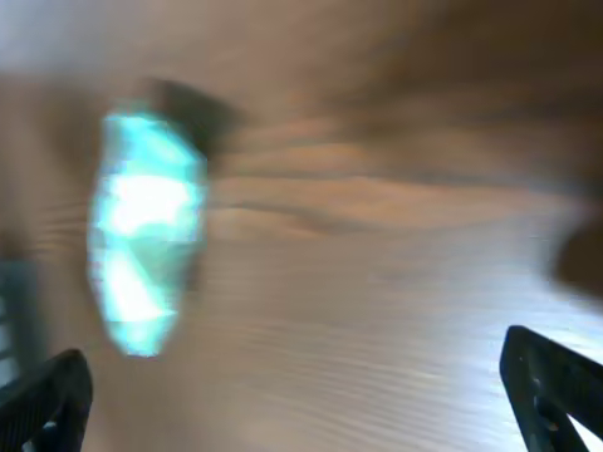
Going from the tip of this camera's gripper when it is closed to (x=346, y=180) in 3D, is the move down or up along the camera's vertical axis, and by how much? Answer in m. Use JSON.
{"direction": "up", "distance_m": 0.052}

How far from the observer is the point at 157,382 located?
0.944 feet

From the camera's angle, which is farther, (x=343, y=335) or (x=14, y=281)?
(x=14, y=281)

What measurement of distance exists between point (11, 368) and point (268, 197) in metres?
0.409

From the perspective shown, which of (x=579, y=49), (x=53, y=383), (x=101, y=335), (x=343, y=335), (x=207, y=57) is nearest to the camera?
(x=53, y=383)

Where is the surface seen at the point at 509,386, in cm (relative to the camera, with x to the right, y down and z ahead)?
(4.8, 3.7, 9.5)

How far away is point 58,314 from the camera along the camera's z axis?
1.385 feet

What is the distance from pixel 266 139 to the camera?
17.7cm

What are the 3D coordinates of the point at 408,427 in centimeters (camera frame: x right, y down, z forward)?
(4.0, 7.5, 15.2)

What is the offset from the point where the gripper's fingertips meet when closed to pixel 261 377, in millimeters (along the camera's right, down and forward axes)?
(-16, 42, 112)

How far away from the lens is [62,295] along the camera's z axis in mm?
406

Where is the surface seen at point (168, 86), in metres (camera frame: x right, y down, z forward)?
(-0.073, -0.077, 0.220)

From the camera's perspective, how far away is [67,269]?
1.251 feet

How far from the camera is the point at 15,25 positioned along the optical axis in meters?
0.372

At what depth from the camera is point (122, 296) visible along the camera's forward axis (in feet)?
0.661

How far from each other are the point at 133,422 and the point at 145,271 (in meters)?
0.204

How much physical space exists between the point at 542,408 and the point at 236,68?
0.166 metres

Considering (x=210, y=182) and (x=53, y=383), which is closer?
(x=53, y=383)

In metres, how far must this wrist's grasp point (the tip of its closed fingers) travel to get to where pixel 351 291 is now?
0.070

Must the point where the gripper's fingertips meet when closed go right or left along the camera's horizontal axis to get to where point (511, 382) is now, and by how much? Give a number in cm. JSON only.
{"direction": "right", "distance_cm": 5.2}

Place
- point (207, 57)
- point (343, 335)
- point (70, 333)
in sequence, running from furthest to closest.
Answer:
point (70, 333) > point (207, 57) > point (343, 335)

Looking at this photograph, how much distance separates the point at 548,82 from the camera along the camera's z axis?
107 mm

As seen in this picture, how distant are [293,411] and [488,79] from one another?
161 millimetres

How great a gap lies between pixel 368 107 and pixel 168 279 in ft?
0.425

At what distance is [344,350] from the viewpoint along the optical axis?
0.167m

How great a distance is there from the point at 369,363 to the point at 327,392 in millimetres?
30
